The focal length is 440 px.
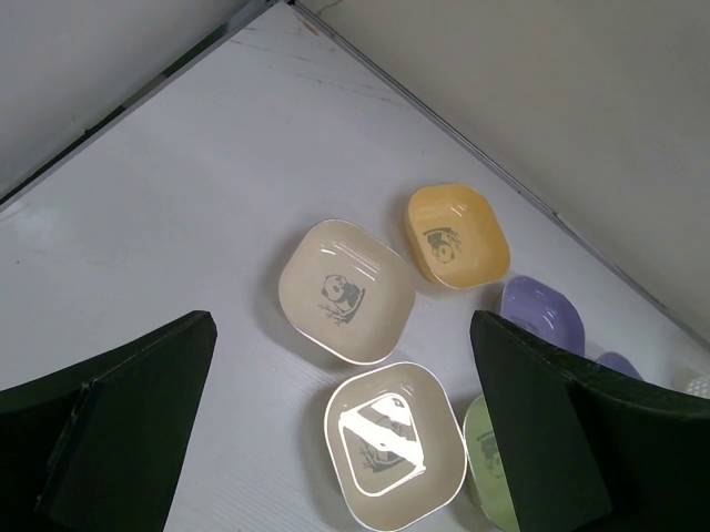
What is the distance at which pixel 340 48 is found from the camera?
2.067 feet

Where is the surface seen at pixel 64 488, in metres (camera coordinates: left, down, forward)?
(0.051, 0.038, 0.075)

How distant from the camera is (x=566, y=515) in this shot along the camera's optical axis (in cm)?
8.6

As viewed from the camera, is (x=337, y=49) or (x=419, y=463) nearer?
(x=419, y=463)

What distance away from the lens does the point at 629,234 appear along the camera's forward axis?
2.276 feet

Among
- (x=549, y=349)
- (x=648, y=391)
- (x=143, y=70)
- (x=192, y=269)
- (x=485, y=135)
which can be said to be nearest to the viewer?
(x=648, y=391)

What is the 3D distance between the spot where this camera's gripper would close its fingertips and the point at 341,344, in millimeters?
318

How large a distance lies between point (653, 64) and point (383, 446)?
53.4cm

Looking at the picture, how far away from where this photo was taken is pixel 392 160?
59.2 cm

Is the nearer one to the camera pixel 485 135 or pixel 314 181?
pixel 314 181

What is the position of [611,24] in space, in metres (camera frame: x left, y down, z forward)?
(-0.292, -0.285, 0.494)

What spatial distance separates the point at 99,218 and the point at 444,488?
0.425m

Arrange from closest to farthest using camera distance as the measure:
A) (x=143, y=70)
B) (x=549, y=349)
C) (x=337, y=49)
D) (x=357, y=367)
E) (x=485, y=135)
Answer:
(x=549, y=349)
(x=357, y=367)
(x=143, y=70)
(x=337, y=49)
(x=485, y=135)

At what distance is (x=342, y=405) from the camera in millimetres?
439

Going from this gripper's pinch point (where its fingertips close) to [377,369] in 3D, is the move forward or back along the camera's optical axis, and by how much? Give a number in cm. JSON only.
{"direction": "forward", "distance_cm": 29.6}

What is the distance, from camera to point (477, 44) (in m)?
0.578

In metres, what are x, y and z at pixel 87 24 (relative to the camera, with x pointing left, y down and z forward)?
(0.251, -0.230, 0.398)

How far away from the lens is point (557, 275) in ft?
2.142

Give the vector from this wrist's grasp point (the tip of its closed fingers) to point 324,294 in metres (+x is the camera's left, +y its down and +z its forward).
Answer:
(0.031, 0.008, 0.326)

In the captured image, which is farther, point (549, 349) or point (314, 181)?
point (314, 181)

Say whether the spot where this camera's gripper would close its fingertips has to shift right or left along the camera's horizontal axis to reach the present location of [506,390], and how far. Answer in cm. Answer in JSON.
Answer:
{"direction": "right", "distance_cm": 4.7}

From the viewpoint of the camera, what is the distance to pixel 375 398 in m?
0.457

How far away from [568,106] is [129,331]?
0.598 meters

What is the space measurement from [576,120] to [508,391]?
1.955 feet

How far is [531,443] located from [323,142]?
19.82 inches

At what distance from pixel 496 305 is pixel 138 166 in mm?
455

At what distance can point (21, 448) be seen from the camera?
6.6cm
